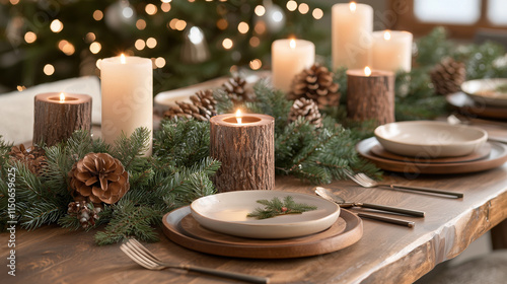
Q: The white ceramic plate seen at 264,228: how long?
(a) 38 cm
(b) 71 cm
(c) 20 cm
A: (c)
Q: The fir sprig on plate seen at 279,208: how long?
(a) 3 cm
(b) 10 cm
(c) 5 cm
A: (b)
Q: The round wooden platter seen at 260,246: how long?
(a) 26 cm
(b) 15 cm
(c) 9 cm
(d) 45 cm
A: (a)
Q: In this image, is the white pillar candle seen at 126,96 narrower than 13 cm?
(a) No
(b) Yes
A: (b)
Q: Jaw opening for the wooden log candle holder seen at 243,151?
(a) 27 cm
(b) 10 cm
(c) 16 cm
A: (b)
